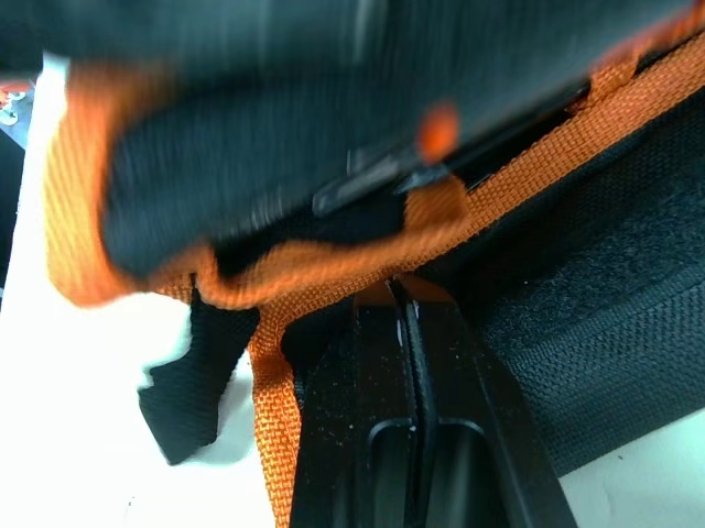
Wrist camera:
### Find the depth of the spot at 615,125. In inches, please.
3.4

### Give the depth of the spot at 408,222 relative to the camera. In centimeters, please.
9.0

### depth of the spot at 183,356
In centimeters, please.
8.6

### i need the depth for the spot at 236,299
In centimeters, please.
8.3

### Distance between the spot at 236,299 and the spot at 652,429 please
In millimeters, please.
86

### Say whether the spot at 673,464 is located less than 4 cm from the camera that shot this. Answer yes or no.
no

